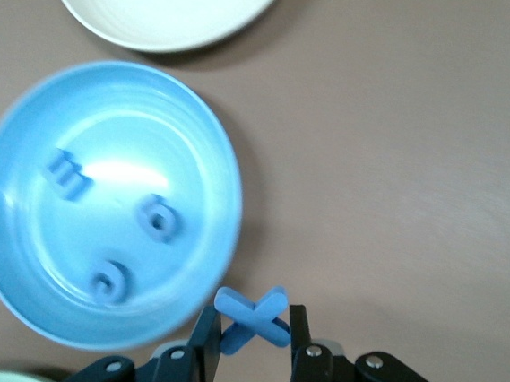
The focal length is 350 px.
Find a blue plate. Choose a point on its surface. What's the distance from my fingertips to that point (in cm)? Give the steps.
Where the fingertips would meet: pixel (254, 322), depth ≈ 16.4 cm
Blue plate: pixel (42, 275), depth ≈ 26.3 cm
Forward = object depth − fingertip depth = 26.3 − 16.4 = 9.9 cm
Right of the fingertips ≈ -16.9 cm
Down from the fingertips ≈ 0.1 cm
Straight-line distance = √(forward² + right² + down²) = √(9.9² + (-16.9)² + 0.1²) = 19.6 cm
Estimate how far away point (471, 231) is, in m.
0.23
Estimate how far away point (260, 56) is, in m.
0.25
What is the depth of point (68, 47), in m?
0.28
